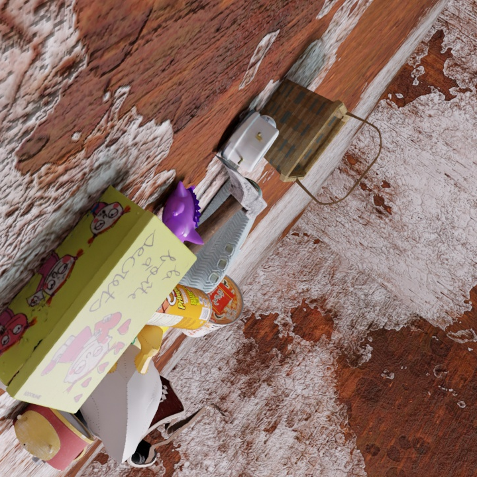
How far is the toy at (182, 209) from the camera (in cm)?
83.0
